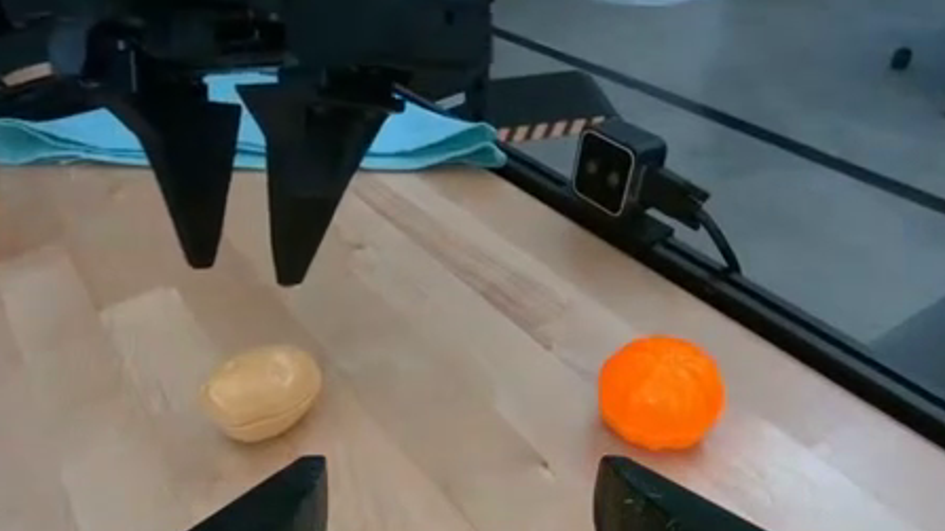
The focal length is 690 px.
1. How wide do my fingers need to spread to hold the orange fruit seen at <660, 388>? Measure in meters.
0.050m wide.
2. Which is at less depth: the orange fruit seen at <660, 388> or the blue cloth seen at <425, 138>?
The closer one is the orange fruit.
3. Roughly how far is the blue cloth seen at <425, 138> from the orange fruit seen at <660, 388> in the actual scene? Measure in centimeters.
roughly 29.6cm
